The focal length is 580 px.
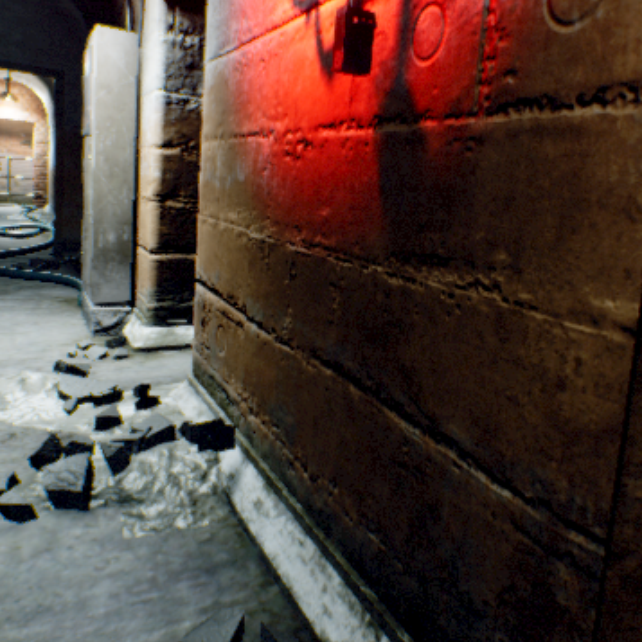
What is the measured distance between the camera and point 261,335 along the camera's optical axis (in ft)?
6.63

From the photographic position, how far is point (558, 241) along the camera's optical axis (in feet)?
2.79

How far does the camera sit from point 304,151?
65.2 inches

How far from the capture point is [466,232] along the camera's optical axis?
104cm

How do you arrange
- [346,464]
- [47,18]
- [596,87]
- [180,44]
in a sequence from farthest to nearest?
[47,18], [180,44], [346,464], [596,87]

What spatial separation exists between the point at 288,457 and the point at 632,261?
51.5 inches

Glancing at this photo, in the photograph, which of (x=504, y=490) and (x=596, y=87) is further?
(x=504, y=490)

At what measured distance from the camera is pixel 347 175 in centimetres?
144

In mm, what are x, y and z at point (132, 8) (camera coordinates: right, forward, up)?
(-1309, 4035, 2210)

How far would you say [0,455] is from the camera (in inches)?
93.7

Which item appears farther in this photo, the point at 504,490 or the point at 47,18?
the point at 47,18

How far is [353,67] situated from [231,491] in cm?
146

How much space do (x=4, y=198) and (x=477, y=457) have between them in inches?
831

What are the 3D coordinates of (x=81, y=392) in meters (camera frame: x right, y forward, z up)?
(-1.08, 2.85, -0.31)

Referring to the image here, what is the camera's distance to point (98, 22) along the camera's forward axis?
5.49 m

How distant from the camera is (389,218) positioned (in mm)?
1273

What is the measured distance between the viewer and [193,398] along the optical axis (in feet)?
8.93

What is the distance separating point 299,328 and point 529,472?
0.92 m

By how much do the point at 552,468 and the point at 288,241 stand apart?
1.12 m

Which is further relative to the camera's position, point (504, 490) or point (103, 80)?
point (103, 80)

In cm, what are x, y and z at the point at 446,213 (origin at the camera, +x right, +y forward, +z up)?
(25, 109, 21)

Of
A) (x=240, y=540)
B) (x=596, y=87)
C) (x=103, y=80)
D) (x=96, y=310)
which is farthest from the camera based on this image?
(x=96, y=310)

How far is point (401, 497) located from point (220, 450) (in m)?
1.05
